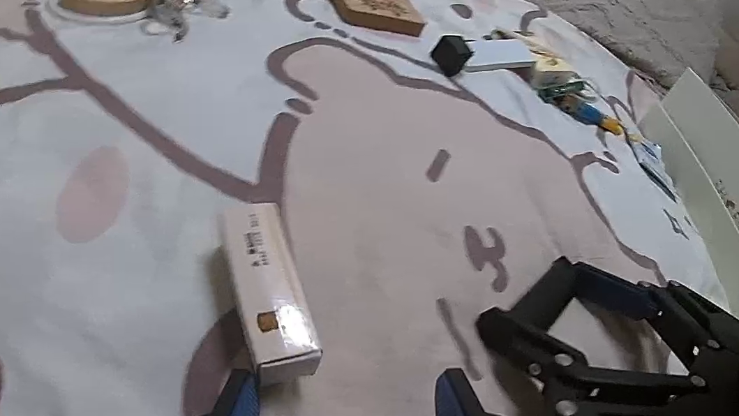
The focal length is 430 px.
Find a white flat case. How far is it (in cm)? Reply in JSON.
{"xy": [499, 58], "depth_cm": 32.9}
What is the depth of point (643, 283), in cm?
19.9
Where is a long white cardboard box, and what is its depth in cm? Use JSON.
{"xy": [272, 295], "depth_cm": 12.4}
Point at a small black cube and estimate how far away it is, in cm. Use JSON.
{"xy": [451, 54], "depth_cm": 29.9}
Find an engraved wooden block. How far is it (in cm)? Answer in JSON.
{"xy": [378, 9], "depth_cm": 31.3}
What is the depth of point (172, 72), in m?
0.195
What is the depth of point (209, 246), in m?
0.150
